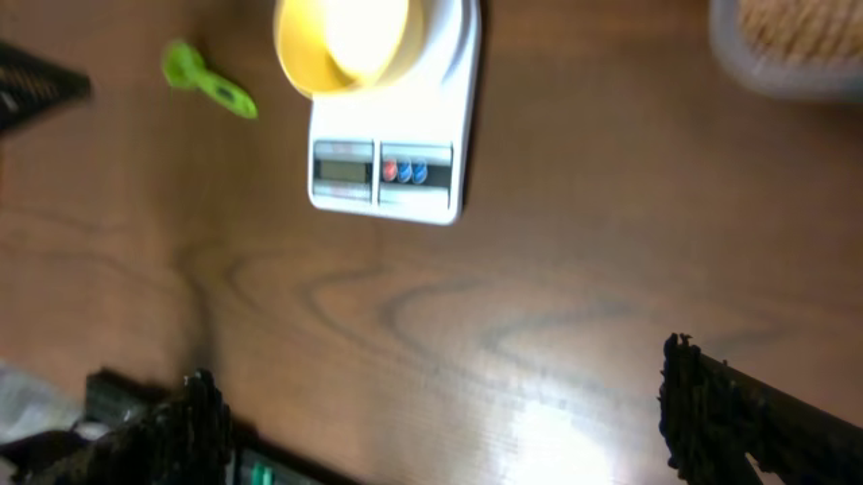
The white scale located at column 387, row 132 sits 29.8 centimetres from the gripper's fingertips.
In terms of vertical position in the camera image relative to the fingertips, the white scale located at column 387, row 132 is further up.
